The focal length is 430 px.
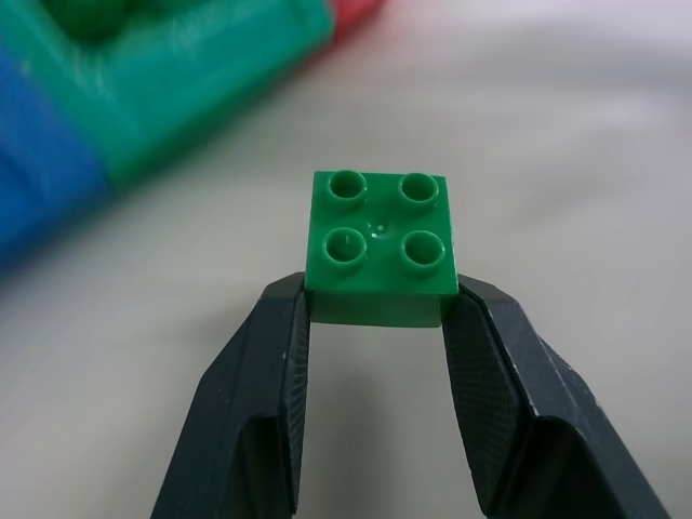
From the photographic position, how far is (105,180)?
13.2cm

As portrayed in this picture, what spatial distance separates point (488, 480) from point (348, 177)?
0.220ft

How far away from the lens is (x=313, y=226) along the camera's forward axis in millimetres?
94

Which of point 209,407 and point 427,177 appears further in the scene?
point 427,177

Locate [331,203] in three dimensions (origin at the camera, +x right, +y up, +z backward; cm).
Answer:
(-0.3, 1.3, -9.7)

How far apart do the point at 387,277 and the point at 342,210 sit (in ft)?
0.06

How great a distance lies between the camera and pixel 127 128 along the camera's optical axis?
5.16 inches

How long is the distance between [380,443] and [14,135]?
118mm

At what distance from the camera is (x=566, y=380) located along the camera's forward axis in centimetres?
6.3

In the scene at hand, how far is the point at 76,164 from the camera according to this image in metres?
0.12

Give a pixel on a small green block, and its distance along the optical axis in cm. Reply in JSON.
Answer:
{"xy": [377, 239], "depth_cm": 9.3}

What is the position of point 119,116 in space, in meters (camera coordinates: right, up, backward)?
(-0.069, 0.045, -0.129)

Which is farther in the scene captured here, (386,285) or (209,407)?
(386,285)

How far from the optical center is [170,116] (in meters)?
0.14

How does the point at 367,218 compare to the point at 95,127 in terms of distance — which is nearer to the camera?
the point at 367,218

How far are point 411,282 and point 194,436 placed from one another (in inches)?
1.94

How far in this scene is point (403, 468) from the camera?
0.271 ft

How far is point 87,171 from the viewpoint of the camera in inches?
4.91
